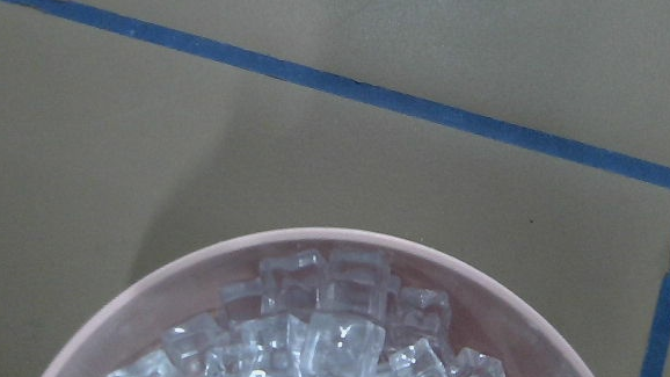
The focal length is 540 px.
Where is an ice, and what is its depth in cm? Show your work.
Pixel: (342, 347)
Edges: (305, 341), (378, 354)
Apparent span = sqrt((378 - 305)**2 + (354 - 341)**2) = 74 px
Physical span ~ 2.7 cm
Depth = focal length * physical span / apparent span = 540 * 2.7 / 74 = 19.7 cm
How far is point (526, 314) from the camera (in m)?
0.162
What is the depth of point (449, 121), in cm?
26.5
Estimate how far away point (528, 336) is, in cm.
17.2
